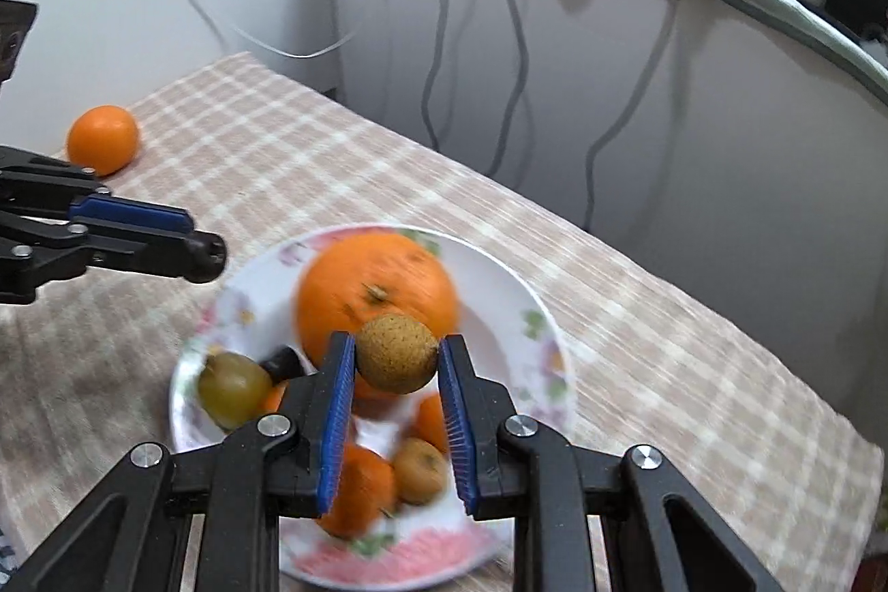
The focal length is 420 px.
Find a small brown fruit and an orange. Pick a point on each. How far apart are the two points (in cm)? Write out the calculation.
Small brown fruit: pixel (396, 349), depth ≈ 12.1 cm
Orange: pixel (101, 140), depth ≈ 29.3 cm
Gap in the image plane ≈ 27.9 cm
Depth gap = 29.3 − 12.1 = 17.2 cm
Distance = √(gap in the image plane² + depth gap²) = √(27.9² + 17.2²) = 32.8 cm
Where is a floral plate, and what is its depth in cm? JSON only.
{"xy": [427, 546], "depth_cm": 12.7}
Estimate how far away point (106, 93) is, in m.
0.381
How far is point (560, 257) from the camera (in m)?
0.253
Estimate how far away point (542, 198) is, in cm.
49.7
